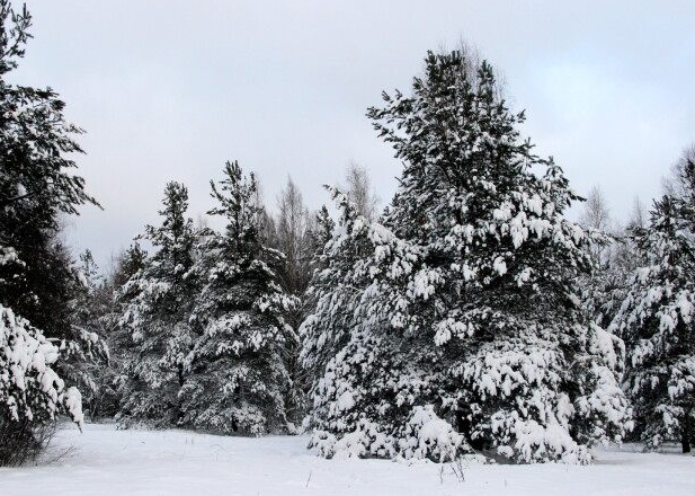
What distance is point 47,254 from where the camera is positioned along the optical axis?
33.1ft

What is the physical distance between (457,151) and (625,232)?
31812mm

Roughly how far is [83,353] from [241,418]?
9637 millimetres

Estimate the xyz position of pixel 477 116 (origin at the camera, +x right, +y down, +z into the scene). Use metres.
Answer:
(3.13, -3.17, 13.18)

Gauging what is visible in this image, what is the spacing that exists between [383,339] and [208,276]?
10.4 metres

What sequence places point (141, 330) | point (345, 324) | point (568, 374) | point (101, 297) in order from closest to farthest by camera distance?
point (568, 374)
point (345, 324)
point (141, 330)
point (101, 297)

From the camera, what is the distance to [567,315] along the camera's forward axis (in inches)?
493

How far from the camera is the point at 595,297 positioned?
70.5 feet

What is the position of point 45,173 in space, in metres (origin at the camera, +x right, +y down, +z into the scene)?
(-5.46, -1.35, 9.87)

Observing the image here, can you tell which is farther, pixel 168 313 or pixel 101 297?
pixel 101 297

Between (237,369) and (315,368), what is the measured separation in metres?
5.28

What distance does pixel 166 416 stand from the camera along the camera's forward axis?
2278 cm

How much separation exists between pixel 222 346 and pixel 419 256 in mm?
9802

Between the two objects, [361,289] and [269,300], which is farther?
[269,300]

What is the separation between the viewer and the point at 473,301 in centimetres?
1217

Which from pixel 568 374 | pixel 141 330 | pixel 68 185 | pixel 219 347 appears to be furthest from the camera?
pixel 141 330

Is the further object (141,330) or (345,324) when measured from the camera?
(141,330)

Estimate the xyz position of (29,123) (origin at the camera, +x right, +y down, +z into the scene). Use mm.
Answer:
(-5634, -2208, 9673)

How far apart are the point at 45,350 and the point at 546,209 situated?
9780mm

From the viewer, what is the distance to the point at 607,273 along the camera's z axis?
77.3 feet

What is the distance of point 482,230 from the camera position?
11726mm

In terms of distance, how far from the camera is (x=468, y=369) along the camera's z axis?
431 inches

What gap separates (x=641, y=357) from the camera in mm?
16580
